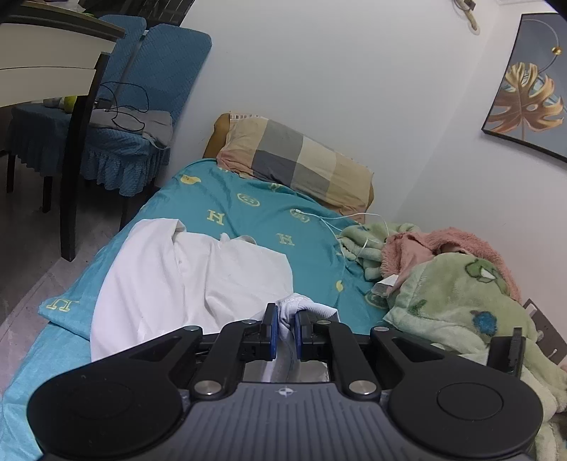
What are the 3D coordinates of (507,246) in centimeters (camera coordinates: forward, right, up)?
(75.5, 85.0, 0.8)

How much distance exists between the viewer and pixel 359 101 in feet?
3.810

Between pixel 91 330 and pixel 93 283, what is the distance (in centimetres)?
11.3

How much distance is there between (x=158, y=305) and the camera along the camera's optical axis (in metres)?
0.280

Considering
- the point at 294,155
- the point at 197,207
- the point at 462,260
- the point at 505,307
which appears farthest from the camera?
the point at 294,155

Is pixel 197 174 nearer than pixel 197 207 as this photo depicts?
No

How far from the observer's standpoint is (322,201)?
1.077m

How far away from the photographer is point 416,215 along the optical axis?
4.427 feet

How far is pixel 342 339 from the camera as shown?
0.296ft

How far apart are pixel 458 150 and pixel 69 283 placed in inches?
71.92

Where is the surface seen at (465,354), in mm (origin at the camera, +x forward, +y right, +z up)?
(345, 303, -179)

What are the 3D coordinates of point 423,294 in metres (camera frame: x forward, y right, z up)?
(0.510, 0.294, -0.099)

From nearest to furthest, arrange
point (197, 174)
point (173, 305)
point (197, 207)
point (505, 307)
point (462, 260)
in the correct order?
point (173, 305), point (505, 307), point (462, 260), point (197, 207), point (197, 174)

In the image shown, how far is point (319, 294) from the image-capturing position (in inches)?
20.99

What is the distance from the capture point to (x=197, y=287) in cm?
33.6

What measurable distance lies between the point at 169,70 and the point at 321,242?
1.081m

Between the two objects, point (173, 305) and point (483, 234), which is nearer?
point (173, 305)

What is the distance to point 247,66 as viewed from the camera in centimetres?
104.5

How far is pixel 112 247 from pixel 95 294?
12.9 centimetres

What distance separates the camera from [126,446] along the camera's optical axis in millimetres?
34

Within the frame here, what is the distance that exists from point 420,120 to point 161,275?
4.909 ft

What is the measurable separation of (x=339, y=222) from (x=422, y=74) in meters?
1.029

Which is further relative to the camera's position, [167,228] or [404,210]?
[404,210]
